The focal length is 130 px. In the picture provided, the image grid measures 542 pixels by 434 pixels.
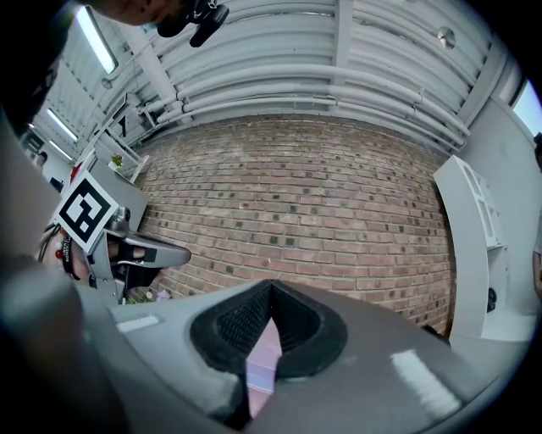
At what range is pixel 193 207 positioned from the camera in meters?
0.748

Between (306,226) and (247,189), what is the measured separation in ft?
1.317

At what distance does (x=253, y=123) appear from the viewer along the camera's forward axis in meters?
1.028

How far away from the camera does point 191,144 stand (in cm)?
103.9

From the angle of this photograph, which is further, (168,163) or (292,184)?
(168,163)

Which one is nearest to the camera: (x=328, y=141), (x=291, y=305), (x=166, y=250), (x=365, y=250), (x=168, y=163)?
(x=291, y=305)

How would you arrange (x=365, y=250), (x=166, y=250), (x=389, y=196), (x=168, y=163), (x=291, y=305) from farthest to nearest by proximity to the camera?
(x=168, y=163) → (x=389, y=196) → (x=365, y=250) → (x=166, y=250) → (x=291, y=305)

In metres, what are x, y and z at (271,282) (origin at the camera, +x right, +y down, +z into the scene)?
(0.000, 0.054, 0.099)

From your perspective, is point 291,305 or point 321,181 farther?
point 321,181

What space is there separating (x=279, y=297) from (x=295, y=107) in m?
1.568

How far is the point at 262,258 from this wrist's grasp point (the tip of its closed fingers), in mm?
505

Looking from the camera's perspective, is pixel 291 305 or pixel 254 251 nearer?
pixel 291 305

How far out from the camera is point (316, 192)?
2.241 ft

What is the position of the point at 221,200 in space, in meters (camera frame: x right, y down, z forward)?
(-0.301, -0.099, 0.738)

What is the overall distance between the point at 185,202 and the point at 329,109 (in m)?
1.556

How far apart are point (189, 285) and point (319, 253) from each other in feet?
2.284

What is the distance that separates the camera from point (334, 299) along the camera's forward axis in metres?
0.067

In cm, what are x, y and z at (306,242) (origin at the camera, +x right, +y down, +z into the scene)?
(17.0, 12.0, 59.3)

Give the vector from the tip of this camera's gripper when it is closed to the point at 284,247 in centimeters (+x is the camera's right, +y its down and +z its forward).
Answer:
(7.1, 9.1, 49.0)

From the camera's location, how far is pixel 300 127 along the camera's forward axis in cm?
93.1

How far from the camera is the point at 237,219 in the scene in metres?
0.679

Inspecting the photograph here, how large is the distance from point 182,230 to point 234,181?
448mm

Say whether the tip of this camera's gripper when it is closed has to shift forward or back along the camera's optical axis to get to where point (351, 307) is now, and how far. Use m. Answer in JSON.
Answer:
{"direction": "back", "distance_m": 0.051}

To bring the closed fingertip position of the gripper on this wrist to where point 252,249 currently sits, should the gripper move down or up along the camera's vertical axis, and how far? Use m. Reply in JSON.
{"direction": "down", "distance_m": 0.107}

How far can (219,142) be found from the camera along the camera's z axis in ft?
3.180

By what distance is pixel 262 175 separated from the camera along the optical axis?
772mm

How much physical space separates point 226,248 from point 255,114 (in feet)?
4.250
